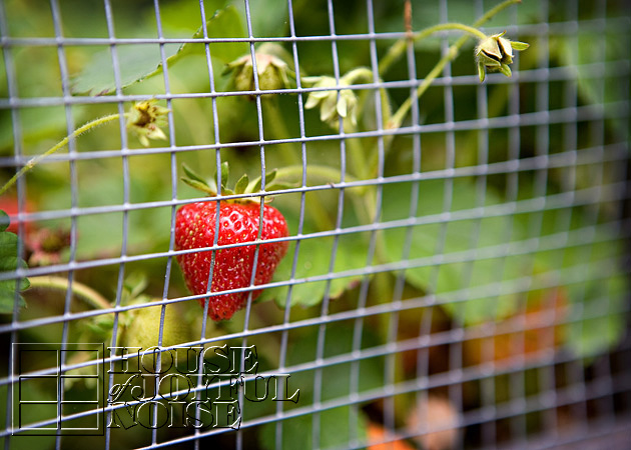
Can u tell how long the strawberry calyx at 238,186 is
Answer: Roughly 3.1 cm
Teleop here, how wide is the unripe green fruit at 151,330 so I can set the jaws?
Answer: Roughly 2.0 cm
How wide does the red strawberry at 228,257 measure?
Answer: Roughly 3.0 cm
